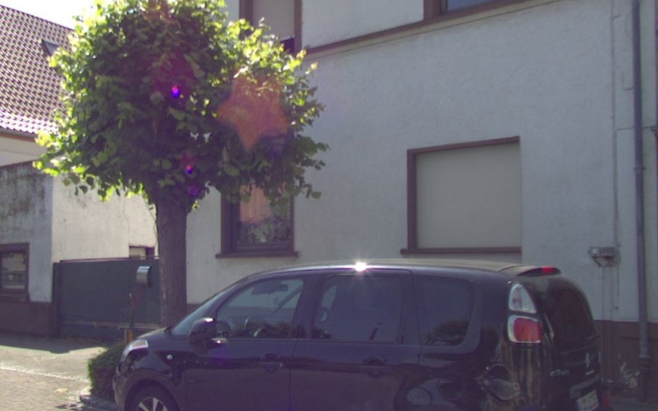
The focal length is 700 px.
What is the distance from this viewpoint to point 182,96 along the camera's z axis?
8360 mm

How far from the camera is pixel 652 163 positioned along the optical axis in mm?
9064

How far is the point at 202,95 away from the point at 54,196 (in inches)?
336

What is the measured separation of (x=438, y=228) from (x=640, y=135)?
2896 millimetres

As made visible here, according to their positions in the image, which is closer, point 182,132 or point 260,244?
point 182,132

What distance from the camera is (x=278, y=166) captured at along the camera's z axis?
8.30 m

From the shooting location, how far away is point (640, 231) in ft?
29.6

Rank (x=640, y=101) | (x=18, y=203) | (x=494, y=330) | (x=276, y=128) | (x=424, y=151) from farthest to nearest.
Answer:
(x=18, y=203)
(x=424, y=151)
(x=640, y=101)
(x=276, y=128)
(x=494, y=330)

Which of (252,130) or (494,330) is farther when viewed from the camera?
(252,130)

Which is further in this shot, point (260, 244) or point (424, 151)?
point (260, 244)

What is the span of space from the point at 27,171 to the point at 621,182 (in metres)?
12.4

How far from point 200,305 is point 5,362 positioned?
702 cm

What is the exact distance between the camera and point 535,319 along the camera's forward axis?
4.42m

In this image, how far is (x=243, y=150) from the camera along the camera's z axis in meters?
8.13

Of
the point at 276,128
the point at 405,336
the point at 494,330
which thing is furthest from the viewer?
the point at 276,128

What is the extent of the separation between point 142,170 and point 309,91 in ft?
7.66

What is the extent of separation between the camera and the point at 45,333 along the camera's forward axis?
48.3 feet

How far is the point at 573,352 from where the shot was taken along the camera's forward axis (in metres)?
4.29

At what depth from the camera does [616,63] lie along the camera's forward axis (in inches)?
370

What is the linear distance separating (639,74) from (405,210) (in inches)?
128

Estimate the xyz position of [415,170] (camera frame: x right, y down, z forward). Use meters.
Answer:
(1.19, -0.48, 10.57)

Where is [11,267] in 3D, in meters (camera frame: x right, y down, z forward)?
(-7.69, 1.44, 15.93)

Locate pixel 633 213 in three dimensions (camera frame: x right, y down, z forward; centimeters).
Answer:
(350, 11, 909)
